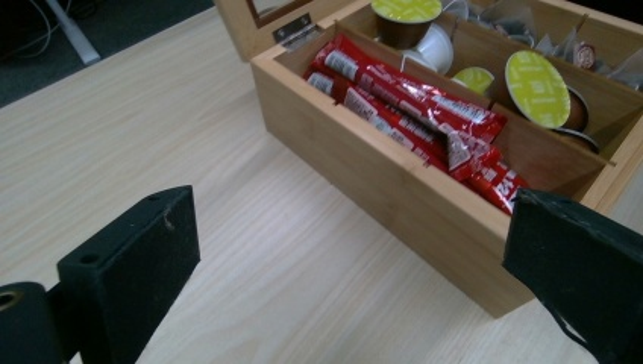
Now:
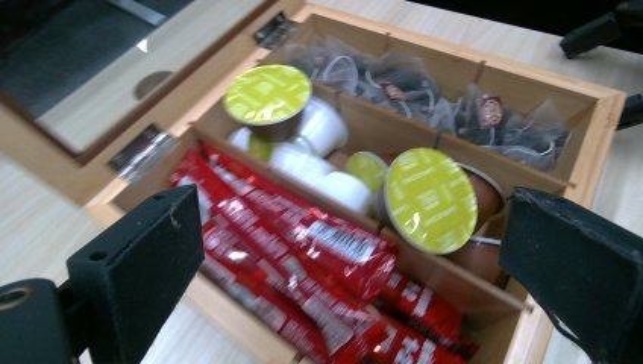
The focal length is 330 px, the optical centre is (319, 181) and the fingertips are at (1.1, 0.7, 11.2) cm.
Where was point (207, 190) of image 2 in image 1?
[353, 59]
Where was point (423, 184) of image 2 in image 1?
[534, 75]
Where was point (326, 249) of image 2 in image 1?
[448, 110]
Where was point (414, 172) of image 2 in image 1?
[528, 65]
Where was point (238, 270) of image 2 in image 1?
[380, 108]
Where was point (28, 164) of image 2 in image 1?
[229, 10]
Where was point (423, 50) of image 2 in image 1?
[533, 3]
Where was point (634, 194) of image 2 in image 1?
out of view
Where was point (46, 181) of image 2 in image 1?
[234, 29]
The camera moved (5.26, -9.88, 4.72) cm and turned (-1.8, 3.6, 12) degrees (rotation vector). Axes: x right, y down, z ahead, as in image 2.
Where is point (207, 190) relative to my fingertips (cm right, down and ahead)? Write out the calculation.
Match in image 1: (353, 59)
Lens distortion: small
With the camera's turn undone = (353, 59) rotated by (1.8, -3.6, -12) degrees = (305, 45)
Disparity in y = 45 - 190 = -145 px
Pixels from centre = 45 - 181 = -136 px
Depth = (focal length × move down - pixels from centre × move ahead) / disparity = (330 × (-9.88) - (-136) × 4.72) / (-145) = (-3260.4 - (-641.92)) / (-145) = -2618.48 / (-145) = 18.1 cm
Right of the camera = (x - centre x) × depth / focal length = (207 - 319) × 18.1 / 330 = -6.1 cm
Down from the camera = (y - centre y) × depth / focal length = (190 - 181) × 18.1 / 330 = 0.5 cm
Offset = (right, down, depth) - fingertips = (-6.1, 0.5, 18.1) - (1.1, 0.7, 11.2) = (-7.2, -0.2, 6.9) cm
Between the fingers? no
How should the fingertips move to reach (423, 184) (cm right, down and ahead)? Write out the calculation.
Match in image 1: (534, 75)
Lens distortion: small
With the camera's turn undone = (534, 75) rotated by (1.8, -3.6, -12) degrees = (481, 28)
Disparity in y = 28 - 184 = -156 px
Pixels from centre = 28 - 181 = -153 px
Depth = (focal length × move down - pixels from centre × move ahead) / disparity = (330 × (-9.88) - (-153) × 4.72) / (-156) = (-3260.4 - (-722.16)) / (-156) = -2538.24 / (-156) = 16.3 cm
Right of the camera = (x - centre x) × depth / focal length = (423 - 319) × 16.3 / 330 = 5.1 cm
Down from the camera = (y - centre y) × depth / focal length = (184 - 181) × 16.3 / 330 = 0.1 cm
Offset = (right, down, depth) - fingertips = (5.1, 0.1, 16.3) - (1.1, 0.7, 11.2) = (4.0, -0.6, 5.1) cm
Between the fingers? no
